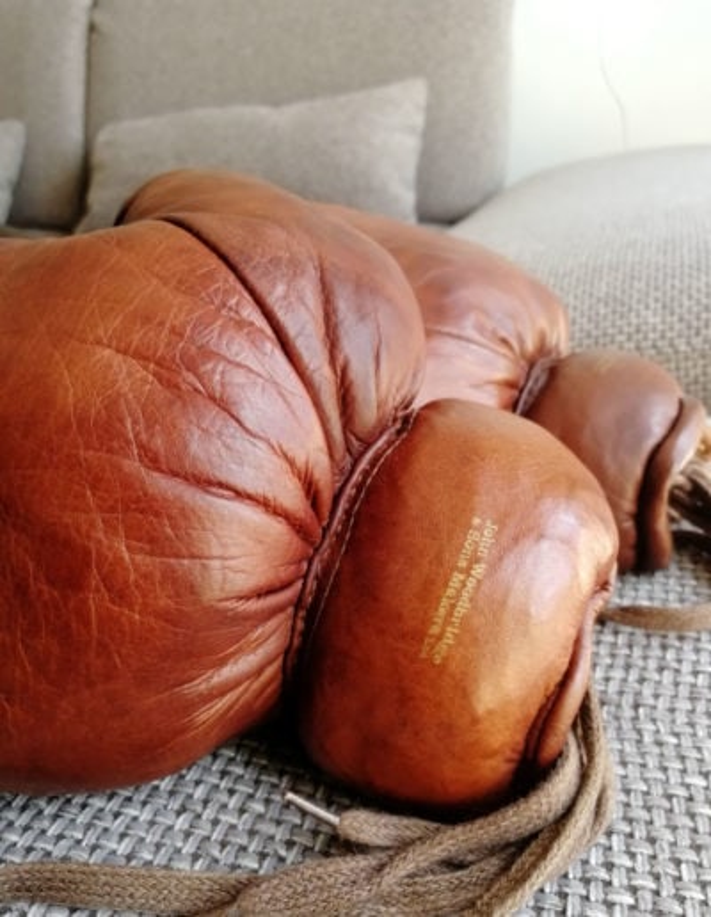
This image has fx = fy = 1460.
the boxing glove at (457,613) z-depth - 40.9 cm
